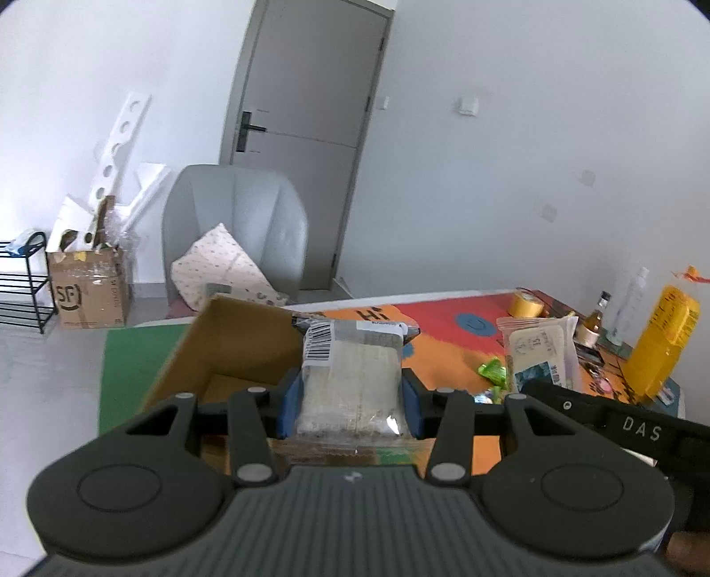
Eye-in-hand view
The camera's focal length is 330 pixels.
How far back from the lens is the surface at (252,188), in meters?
Roughly 1.027 m
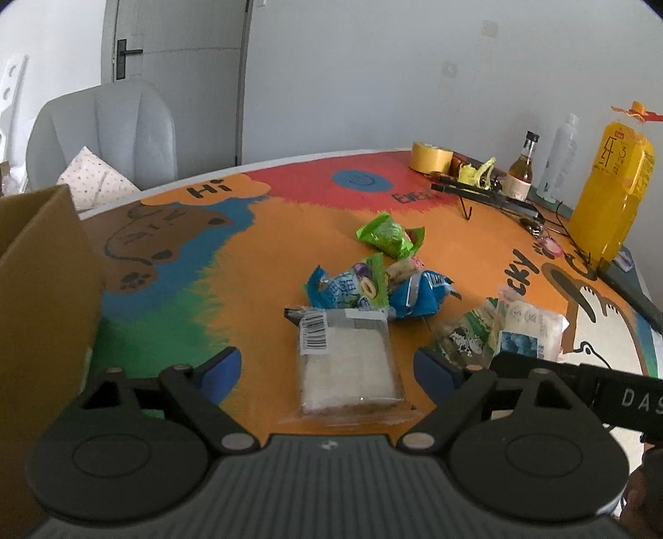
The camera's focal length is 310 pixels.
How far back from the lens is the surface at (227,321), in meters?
Roughly 0.204 m
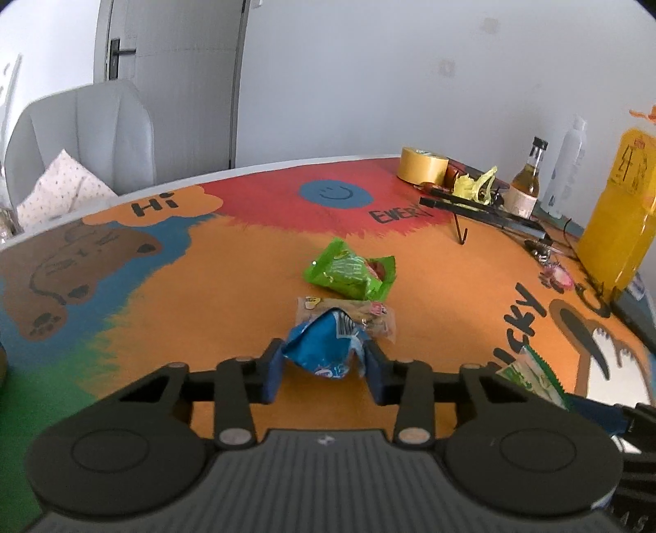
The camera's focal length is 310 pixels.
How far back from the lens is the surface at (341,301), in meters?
Roughly 0.195 m
